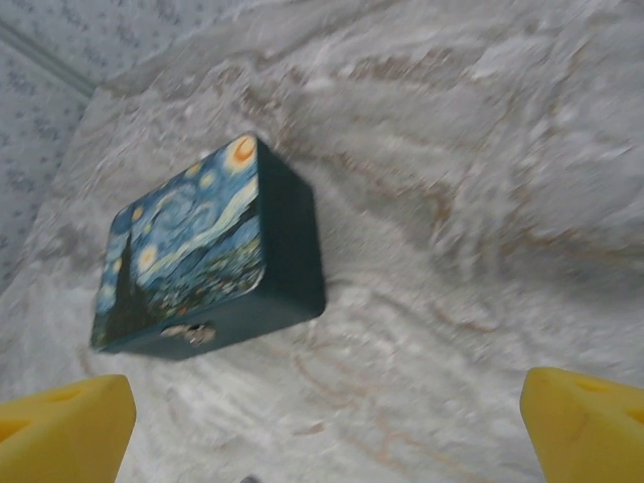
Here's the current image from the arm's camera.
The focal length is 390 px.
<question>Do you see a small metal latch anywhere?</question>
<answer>Yes.</answer>
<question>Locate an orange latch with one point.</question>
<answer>I can't spot any orange latch.</answer>
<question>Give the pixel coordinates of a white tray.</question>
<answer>I don't see any white tray in this image.</answer>
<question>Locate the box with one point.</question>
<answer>(201, 252)</answer>
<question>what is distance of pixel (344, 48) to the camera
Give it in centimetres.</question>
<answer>Roughly 38.0 cm.</answer>
